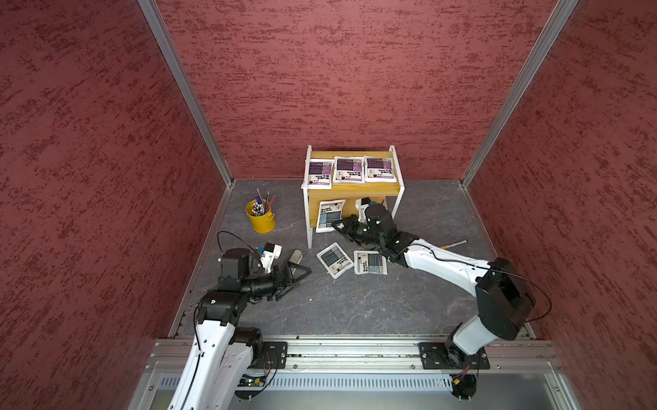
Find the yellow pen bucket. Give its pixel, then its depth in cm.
(265, 223), 99.7 cm
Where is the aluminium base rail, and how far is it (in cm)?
(305, 356), 76.6 cm
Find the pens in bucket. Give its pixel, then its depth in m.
(258, 208), 0.903 m
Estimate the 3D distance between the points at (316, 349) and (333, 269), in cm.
26.8
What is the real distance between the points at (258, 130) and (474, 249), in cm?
101.8
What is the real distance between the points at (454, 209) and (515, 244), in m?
0.272
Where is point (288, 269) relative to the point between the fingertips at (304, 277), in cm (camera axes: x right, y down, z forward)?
-3.0, -4.4, -7.7
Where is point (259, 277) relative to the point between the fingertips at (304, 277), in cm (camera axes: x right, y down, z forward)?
-10.4, -2.3, -7.5
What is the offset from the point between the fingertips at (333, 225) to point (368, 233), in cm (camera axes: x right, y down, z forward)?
10.1, 1.4, -10.8
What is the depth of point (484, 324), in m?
0.490
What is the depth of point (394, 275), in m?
0.922
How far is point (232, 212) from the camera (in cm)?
112.1
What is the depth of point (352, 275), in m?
0.922
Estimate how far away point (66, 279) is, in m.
0.517
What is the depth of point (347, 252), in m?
0.977
